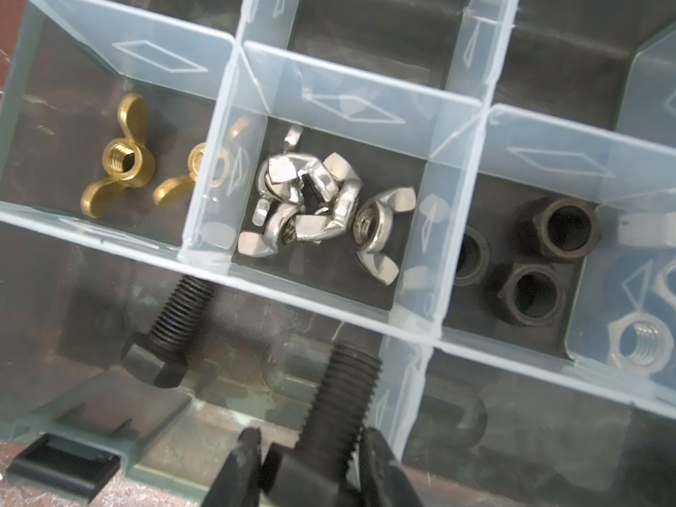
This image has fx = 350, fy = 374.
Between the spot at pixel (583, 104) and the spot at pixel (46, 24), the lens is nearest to the spot at pixel (46, 24).
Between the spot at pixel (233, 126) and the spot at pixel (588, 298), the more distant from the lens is the spot at pixel (588, 298).
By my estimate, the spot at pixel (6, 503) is 14.8 centimetres from the camera.
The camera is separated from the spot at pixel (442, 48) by 15.7 centimetres.
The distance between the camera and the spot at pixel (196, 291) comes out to 13.9 centimetres.
